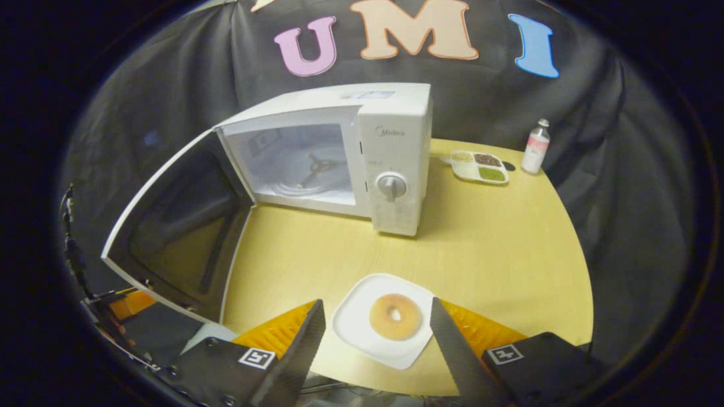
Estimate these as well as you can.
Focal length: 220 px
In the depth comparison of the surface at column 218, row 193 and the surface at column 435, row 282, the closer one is the surface at column 435, row 282.
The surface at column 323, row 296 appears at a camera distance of 300 mm.
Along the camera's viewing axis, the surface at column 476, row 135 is 589 mm out.
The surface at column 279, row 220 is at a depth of 456 mm.
